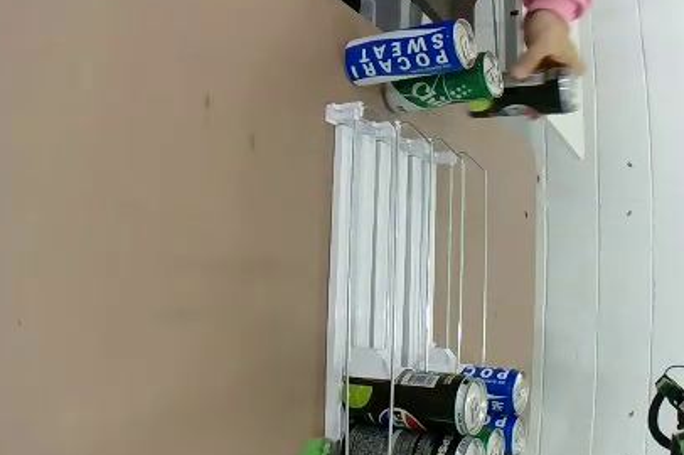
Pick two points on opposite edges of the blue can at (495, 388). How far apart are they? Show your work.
Actual span ≈ 5.5 cm
Endpoints: (495, 368), (495, 415)
Span in the image = 415 - 368 = 47 px
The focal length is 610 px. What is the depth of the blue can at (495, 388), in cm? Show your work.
Depth = focal length * actual span / span in the image = 610 * 5.5 / 47 = 71.4 cm
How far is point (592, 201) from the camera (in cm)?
207.2
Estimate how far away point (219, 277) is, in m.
0.473
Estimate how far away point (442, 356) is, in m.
0.750
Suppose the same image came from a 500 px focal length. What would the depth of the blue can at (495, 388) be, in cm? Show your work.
Depth = focal length * actual span / span in the image = 500 * 5.5 / 47 = 58.5 cm
